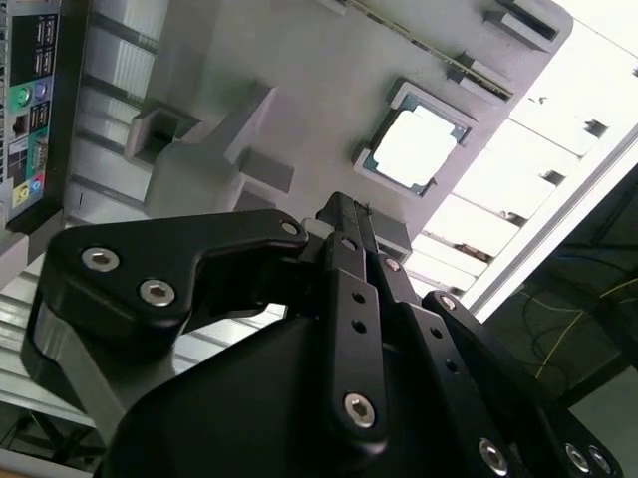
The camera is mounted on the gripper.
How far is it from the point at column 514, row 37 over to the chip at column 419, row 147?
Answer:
0.082 meters
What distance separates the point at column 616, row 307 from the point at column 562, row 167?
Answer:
1.420 meters
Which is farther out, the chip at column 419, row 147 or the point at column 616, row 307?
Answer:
the point at column 616, row 307
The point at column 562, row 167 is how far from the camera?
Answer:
0.279 meters
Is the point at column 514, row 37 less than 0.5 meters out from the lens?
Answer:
yes
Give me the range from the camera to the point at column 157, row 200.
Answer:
0.142 meters
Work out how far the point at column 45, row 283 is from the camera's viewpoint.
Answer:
0.069 meters
